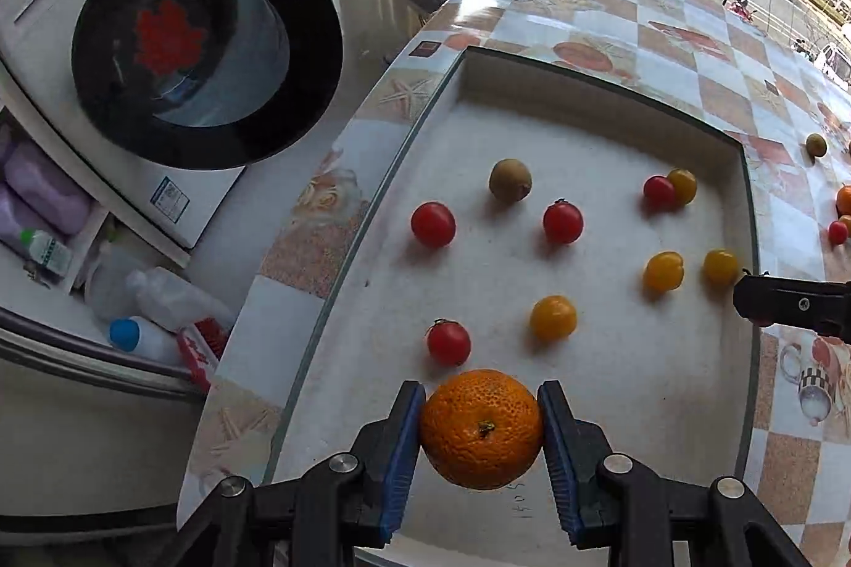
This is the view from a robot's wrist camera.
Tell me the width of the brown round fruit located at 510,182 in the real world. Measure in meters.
roughly 0.023 meters
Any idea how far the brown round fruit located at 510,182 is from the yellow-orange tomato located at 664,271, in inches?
roughly 3.7 inches
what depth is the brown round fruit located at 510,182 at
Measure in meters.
roughly 0.192 meters
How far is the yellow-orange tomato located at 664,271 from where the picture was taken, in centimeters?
roughly 18.7 centimeters
